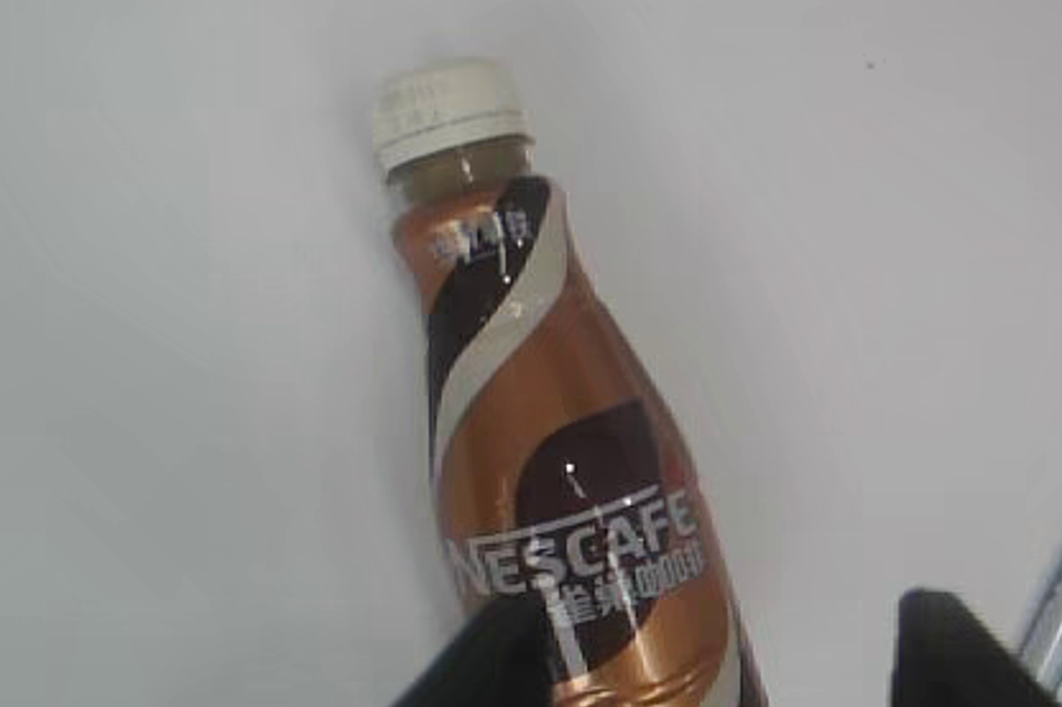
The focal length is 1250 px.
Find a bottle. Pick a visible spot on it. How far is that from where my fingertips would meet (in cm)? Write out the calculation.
Where the fingertips would meet: pixel (724, 684), depth ≈ 12.0 cm
Bottle: pixel (565, 496), depth ≈ 25.2 cm
Forward = object depth − fingertip depth = 25.2 − 12.0 = 13.2 cm
Right of the fingertips ≈ -2.9 cm
Down from the fingertips ≈ -0.3 cm
Distance = √(forward² + right² + down²) = √(13.2² + (-2.9)² + (-0.3)²) = 13.5 cm
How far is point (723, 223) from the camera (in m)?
0.323
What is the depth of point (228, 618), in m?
0.284
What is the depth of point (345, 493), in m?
0.292
